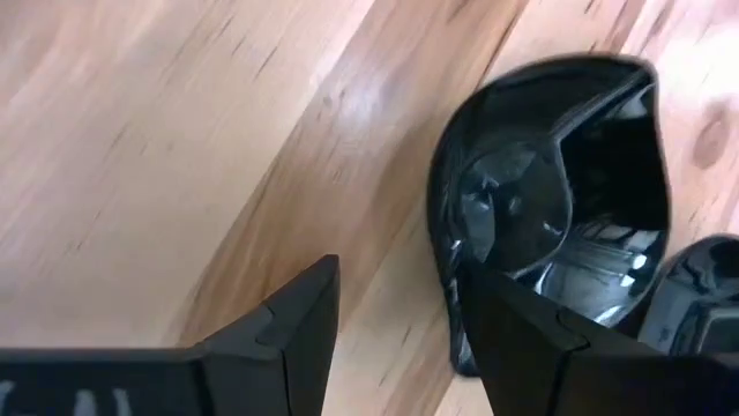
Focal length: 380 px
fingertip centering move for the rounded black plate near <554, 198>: right 40 mm; up 24 mm
